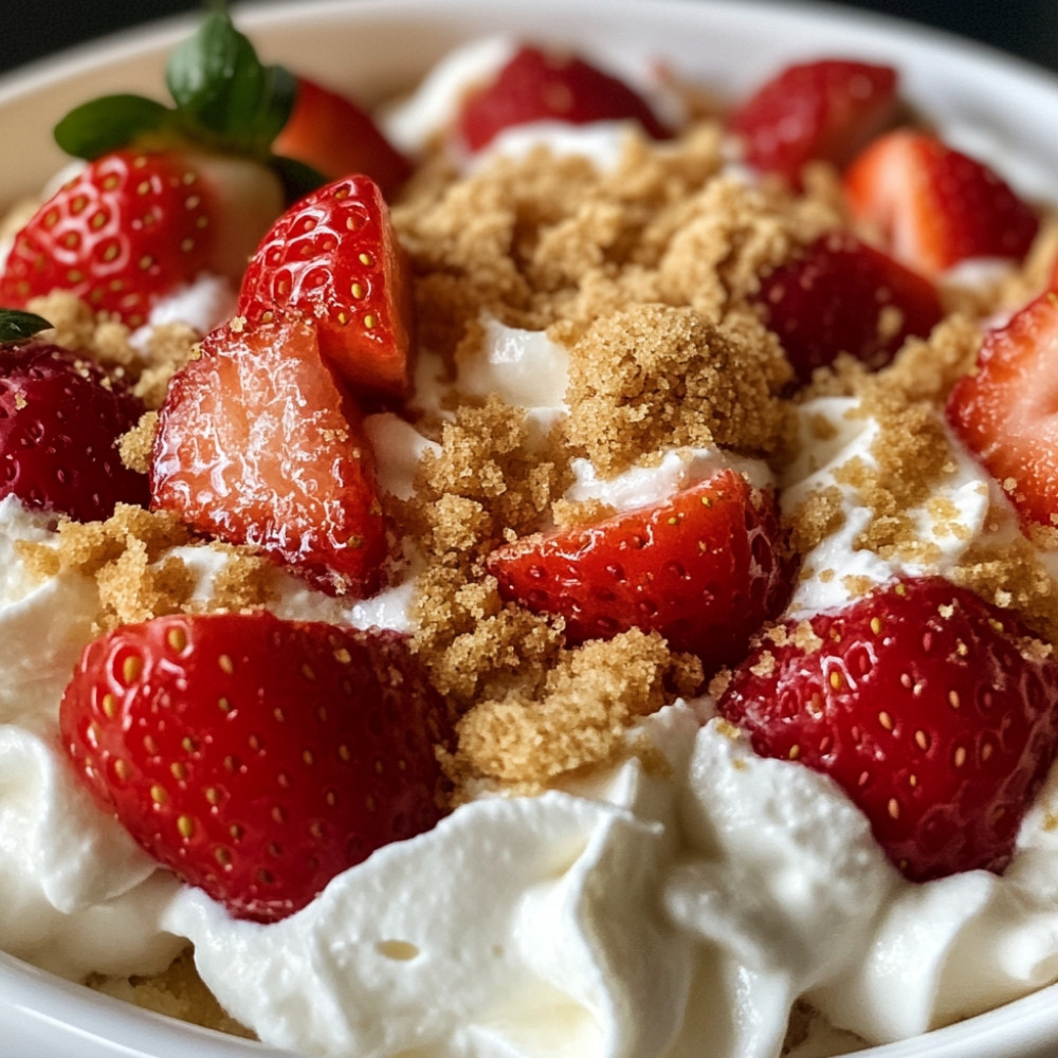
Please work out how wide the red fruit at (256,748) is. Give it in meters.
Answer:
Maybe 0.027 m.
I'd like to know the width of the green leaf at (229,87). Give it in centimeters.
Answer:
About 1.1 cm.
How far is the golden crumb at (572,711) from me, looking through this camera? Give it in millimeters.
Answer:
I'd say 183 mm.
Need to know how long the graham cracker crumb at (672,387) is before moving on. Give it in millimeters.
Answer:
22 mm, roughly.
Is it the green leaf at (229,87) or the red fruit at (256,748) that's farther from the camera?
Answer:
The green leaf, by depth.
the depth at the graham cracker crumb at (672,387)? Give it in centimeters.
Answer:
It's about 19.8 cm away.
